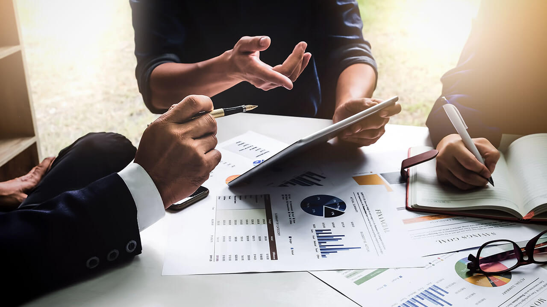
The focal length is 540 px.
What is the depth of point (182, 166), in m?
0.621
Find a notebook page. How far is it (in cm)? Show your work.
Position in the image: (458, 196)
Endpoints: (410, 185), (513, 196)
Size in pixels = √((513 − 410)² + (196 − 185)²) = 104 px
Actual size ≈ 13.3 cm
Depth = focal length × actual size ÷ size in pixels = 540 × 13.3 ÷ 104 = 69.1 cm
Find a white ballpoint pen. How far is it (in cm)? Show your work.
Position in the image: (463, 131)
Endpoints: (443, 96), (493, 186)
Size in pixels = √((493 − 443)² + (186 − 96)²) = 103 px
Actual size ≈ 14.1 cm
Depth = focal length × actual size ÷ size in pixels = 540 × 14.1 ÷ 103 = 73.9 cm
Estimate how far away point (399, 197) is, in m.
0.705
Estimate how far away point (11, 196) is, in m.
0.833
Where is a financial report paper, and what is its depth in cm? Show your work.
Position in the image: (283, 222)
Endpoints: (171, 218), (401, 227)
Size in pixels = √((401 − 171)² + (227 − 218)²) = 230 px
Actual size ≈ 27.0 cm
Depth = focal length × actual size ÷ size in pixels = 540 × 27.0 ÷ 230 = 63.4 cm
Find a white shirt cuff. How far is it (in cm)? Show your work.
Position in the image: (143, 195)
Endpoints: (130, 163), (154, 223)
Size in pixels = √((154 − 130)² + (223 − 163)²) = 65 px
Actual size ≈ 7.2 cm
Depth = focal length × actual size ÷ size in pixels = 540 × 7.2 ÷ 65 = 59.8 cm
